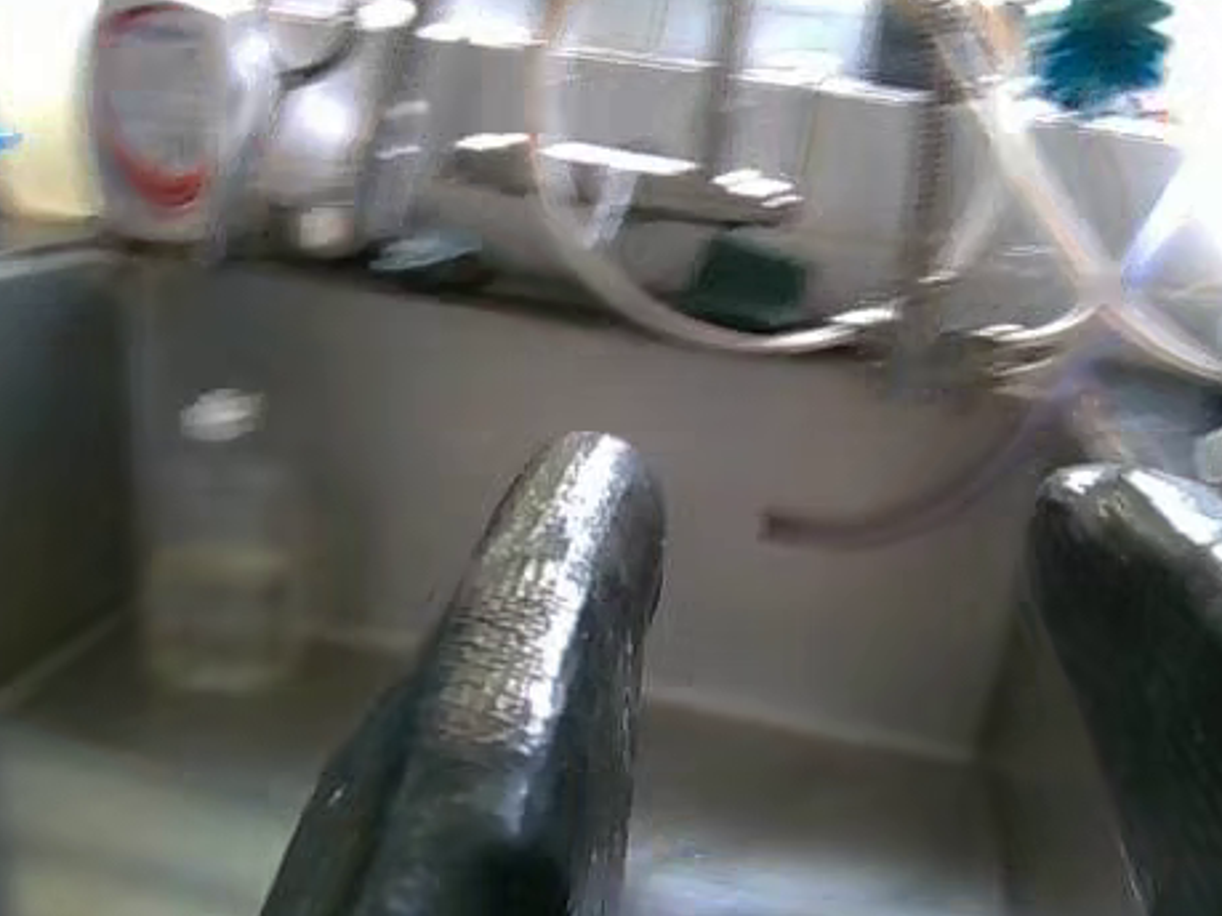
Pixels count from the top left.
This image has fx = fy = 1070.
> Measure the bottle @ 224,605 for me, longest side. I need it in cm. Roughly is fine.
Approximately 17 cm.
